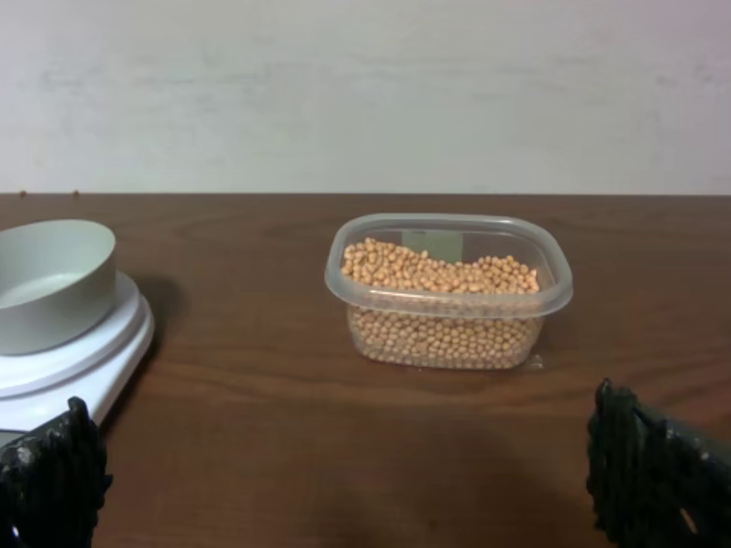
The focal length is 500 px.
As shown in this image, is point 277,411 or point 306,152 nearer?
point 277,411

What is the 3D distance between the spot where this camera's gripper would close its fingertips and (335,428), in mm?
222

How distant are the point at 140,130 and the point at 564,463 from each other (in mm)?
566

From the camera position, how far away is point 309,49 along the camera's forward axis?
1.770 ft

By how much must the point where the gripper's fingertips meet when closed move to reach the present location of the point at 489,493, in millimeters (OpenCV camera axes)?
(73, 85, 176)

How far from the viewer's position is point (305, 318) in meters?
0.403

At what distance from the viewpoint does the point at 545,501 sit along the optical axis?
267mm

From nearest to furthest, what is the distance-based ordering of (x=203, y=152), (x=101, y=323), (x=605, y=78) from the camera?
(x=101, y=323)
(x=605, y=78)
(x=203, y=152)

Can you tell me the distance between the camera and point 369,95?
565 millimetres

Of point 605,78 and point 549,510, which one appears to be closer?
point 549,510

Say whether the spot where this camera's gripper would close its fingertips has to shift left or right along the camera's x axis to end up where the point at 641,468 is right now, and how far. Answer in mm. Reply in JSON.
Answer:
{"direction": "right", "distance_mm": 48}

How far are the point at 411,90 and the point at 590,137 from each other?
0.703 feet

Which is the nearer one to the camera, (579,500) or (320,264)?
(579,500)

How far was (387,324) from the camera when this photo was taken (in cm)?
33.0

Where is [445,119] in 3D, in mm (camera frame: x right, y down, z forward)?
(91, -179, 578)

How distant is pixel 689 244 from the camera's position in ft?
1.662

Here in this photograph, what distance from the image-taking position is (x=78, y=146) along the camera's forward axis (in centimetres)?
59.9

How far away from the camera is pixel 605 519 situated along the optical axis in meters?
0.086

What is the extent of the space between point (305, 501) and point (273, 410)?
7.0cm

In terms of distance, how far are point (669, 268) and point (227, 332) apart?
39.8 centimetres

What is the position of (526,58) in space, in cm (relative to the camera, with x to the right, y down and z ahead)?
(17.3, -23.4, 54.4)

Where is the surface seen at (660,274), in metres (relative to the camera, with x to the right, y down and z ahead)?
(0.263, 0.001, 0.457)

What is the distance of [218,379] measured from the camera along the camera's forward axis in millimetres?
342

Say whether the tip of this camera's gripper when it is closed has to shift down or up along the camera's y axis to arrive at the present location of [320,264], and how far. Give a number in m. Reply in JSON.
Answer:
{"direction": "up", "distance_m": 0.044}

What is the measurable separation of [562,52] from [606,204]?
0.178 metres

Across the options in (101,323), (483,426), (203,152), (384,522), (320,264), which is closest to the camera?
(384,522)

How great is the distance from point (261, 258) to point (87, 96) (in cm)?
31.3
